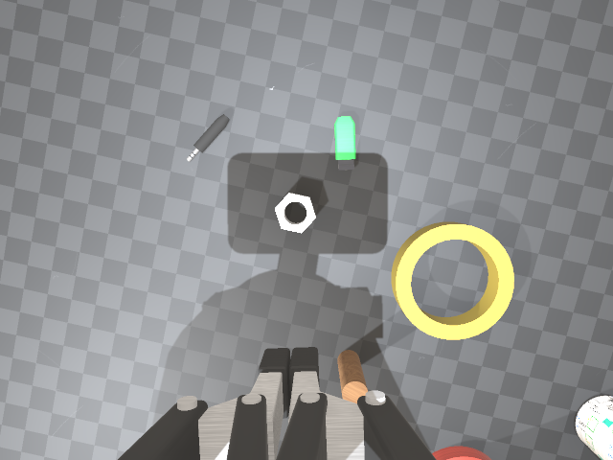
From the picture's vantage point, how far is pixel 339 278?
42.2 cm

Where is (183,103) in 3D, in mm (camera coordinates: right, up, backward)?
(-110, 113, -408)

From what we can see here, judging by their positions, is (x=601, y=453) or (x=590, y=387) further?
(x=590, y=387)

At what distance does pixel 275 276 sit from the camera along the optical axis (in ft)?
1.39

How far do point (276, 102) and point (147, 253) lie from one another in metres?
0.18

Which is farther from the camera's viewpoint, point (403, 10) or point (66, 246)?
point (66, 246)

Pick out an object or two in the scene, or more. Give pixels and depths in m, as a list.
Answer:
- cylinder (351, 376): 0.371 m
- plug (345, 143): 0.402 m
- nut (285, 221): 0.400 m

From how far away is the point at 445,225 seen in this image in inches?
15.40

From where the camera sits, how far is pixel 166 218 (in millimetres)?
419

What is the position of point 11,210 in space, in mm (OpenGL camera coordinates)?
(-271, 18, -420)

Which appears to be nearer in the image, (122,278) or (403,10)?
(403,10)

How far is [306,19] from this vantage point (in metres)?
0.40

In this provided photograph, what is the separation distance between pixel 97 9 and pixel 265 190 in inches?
8.51

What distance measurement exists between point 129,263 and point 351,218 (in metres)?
0.21

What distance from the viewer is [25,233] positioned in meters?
0.42

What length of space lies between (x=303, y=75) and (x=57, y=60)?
21.9 centimetres

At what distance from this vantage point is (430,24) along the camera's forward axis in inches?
15.66

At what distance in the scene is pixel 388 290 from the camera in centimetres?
42.2
